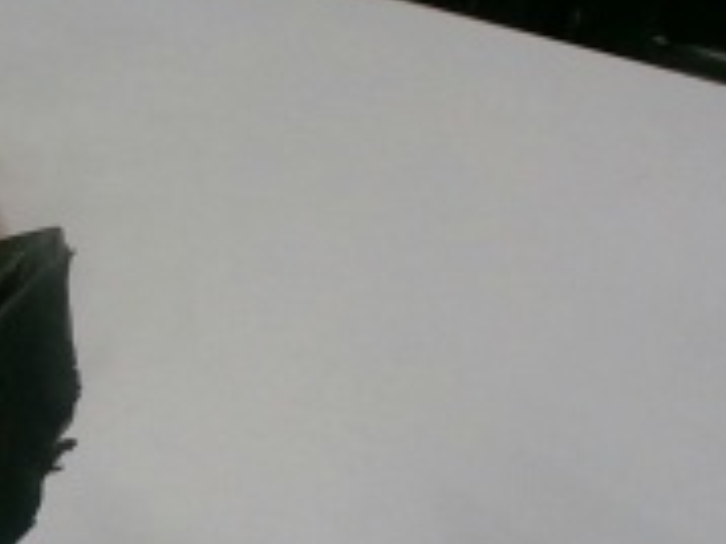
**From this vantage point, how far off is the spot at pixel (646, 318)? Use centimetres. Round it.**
The spot at pixel (646, 318) sits about 29 cm away.

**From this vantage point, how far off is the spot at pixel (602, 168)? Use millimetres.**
I'd estimate 378 mm.

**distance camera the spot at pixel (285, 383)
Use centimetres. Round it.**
It's 26 cm away.

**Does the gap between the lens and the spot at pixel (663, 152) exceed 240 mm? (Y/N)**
Y.

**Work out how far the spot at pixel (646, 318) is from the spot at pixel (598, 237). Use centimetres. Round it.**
About 5 cm, straight-line.

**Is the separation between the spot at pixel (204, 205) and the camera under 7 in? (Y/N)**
N.

